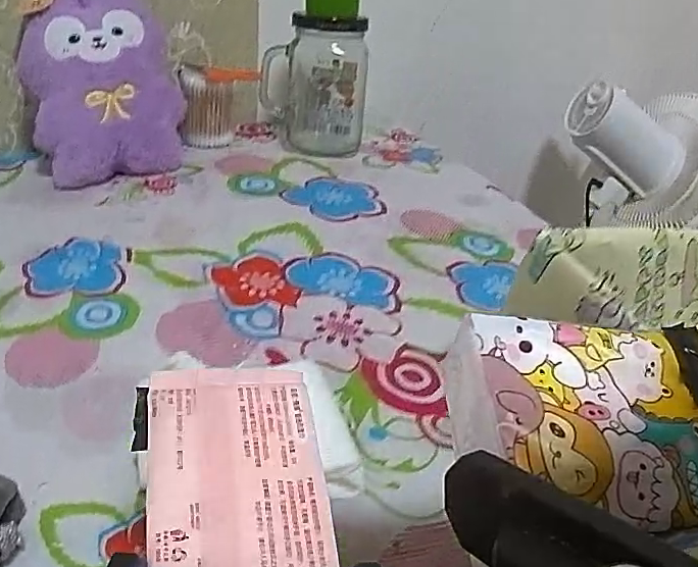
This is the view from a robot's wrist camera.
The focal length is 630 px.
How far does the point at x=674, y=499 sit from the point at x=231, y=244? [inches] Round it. 14 in
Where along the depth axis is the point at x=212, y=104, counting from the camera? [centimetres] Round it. 59 cm
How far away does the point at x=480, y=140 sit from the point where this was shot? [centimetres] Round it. 87 cm
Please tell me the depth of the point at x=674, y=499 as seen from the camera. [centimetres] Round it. 11 cm
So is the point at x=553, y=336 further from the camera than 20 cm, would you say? No
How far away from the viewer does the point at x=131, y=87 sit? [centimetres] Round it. 51 cm
